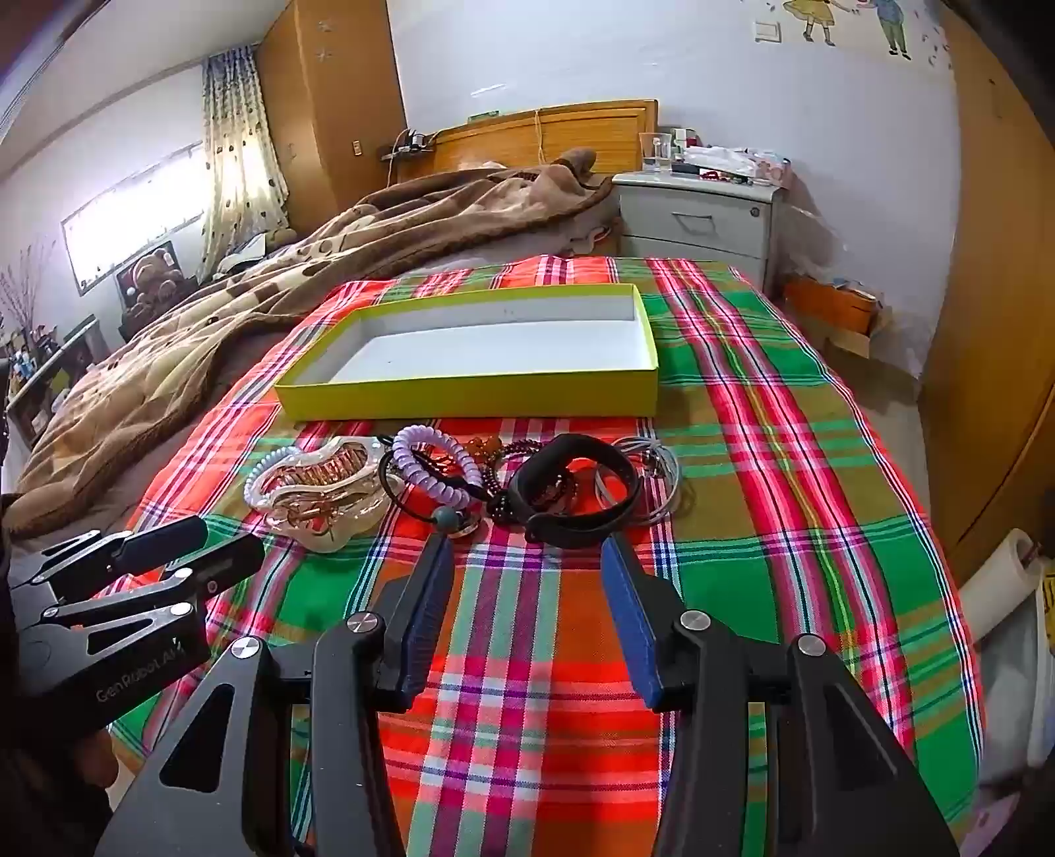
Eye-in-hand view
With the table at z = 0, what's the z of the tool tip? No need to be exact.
The fingertips are 45 millimeters off the table.

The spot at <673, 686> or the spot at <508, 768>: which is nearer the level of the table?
Of the spot at <673, 686> and the spot at <508, 768>, the spot at <508, 768> is lower.

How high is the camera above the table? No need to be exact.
The camera is 158 millimeters above the table.

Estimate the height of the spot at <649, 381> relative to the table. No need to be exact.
Measured up from the table, the spot at <649, 381> is at 27 millimeters.

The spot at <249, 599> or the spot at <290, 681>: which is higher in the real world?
Of the spot at <249, 599> and the spot at <290, 681>, the spot at <290, 681> is higher.

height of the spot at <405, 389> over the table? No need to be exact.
Relative to the table, the height of the spot at <405, 389> is 25 millimeters.

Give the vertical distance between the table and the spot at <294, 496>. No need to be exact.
Measured up from the table, the spot at <294, 496> is at 30 millimeters.

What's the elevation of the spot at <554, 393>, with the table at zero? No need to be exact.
The spot at <554, 393> is 19 millimeters above the table.

